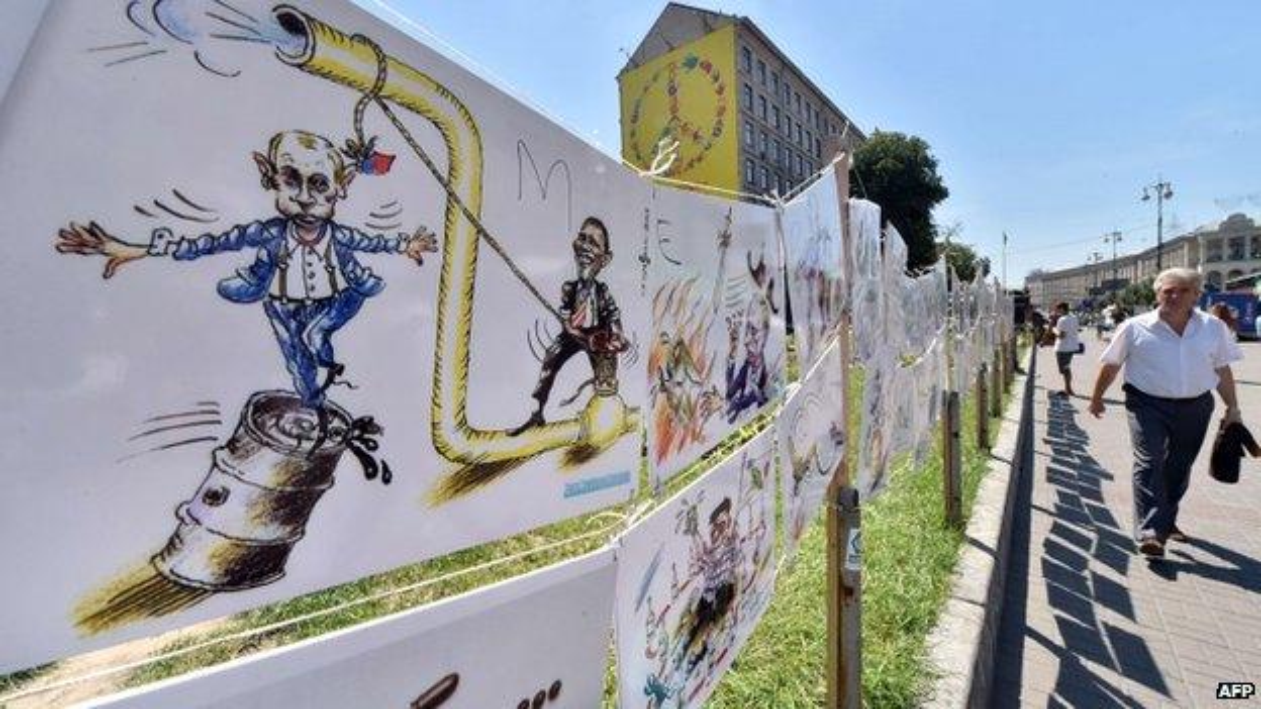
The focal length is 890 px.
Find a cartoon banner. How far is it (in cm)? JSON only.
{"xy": [710, 324], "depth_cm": 202.0}
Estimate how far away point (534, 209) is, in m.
1.368
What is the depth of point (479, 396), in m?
1.283
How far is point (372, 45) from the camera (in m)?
1.091
